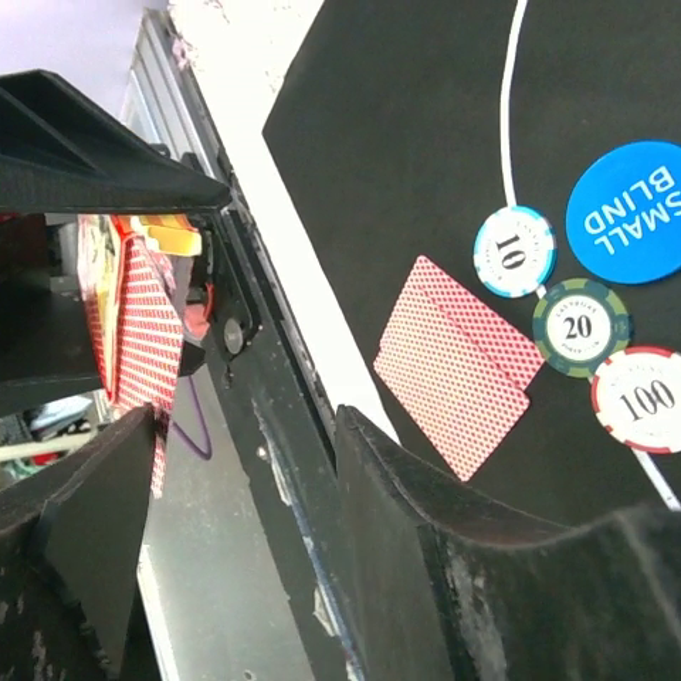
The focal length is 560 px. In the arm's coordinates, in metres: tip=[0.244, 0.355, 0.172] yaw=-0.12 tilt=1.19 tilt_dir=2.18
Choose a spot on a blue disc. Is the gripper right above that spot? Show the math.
Blue disc: pixel (641, 206)
Where the gripper would land: (574, 365)
Gap right in the image ≈ 0.025 m
Gap up in the image ≈ 0.060 m
Image right, in the arm's axes = (cos(yaw), sin(yaw)) = (cos(-0.12), sin(-0.12)) = (0.993, -0.120)
Image up, in the arm's axes = (-sin(yaw), cos(yaw)) = (0.120, 0.993)
Move = gap right × image right + gap up × image up = 0.025 × (0.993, -0.120) + 0.060 × (0.120, 0.993) = (0.032, 0.057) m
Goal = tip + move = (0.244, 0.355) + (0.032, 0.057) = (0.276, 0.412) m
Distance to move = √(0.032² + 0.057²) = 0.065 m
Lined up (within 0.02 m)? 0.065 ≥ 0.02, so no
